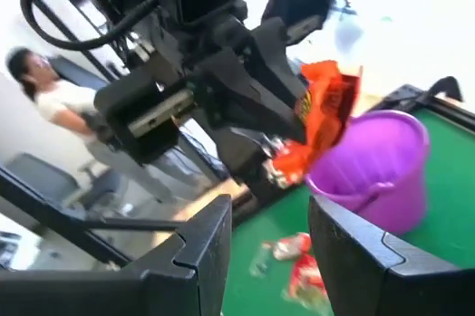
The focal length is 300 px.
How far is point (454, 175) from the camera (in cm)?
44.9
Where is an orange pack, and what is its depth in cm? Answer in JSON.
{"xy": [324, 108], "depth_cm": 15.7}
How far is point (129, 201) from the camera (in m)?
3.129
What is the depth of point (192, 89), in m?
0.192
